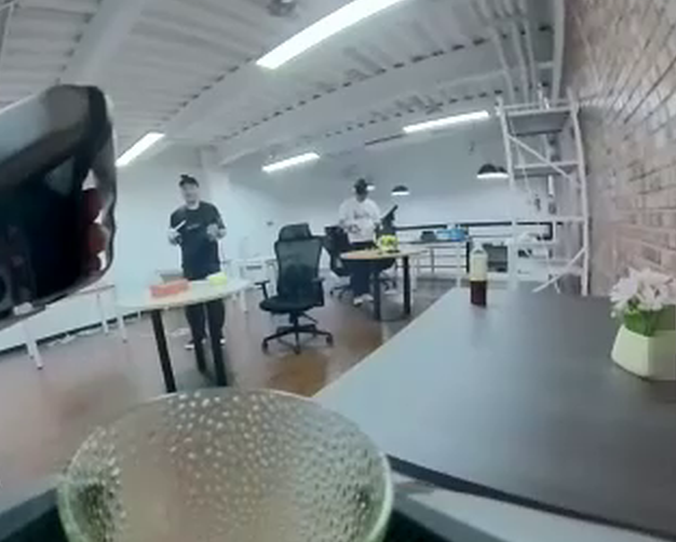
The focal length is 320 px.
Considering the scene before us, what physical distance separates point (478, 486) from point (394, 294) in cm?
459.9

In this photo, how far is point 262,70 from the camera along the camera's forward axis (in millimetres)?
3272

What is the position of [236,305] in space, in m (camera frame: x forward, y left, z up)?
(4.859, 1.557, -0.525)

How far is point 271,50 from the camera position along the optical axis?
2178mm

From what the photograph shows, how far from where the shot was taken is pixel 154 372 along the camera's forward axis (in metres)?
2.459

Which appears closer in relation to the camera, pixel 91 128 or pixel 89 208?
pixel 91 128

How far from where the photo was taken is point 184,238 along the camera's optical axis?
98.37 inches

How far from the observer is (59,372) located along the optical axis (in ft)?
7.819

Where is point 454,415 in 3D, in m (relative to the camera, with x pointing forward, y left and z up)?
(0.518, -0.202, -0.228)

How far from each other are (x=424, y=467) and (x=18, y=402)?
3.198 meters

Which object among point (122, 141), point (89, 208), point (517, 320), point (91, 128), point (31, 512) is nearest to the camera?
point (31, 512)

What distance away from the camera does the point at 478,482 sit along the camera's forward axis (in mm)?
363

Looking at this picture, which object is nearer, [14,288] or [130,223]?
[14,288]

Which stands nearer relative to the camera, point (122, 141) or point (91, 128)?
point (91, 128)

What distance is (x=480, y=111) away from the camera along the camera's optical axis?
14.630 ft

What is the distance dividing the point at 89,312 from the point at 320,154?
4637mm

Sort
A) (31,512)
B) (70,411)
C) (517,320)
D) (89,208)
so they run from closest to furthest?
(31,512)
(89,208)
(517,320)
(70,411)

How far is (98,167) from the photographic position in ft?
0.408

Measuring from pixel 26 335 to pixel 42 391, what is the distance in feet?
4.099

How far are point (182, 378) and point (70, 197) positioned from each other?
262.1 centimetres

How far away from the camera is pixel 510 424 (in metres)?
0.482

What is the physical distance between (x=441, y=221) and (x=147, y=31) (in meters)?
5.214

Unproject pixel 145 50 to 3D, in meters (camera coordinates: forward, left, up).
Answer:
(2.463, 1.631, 2.196)
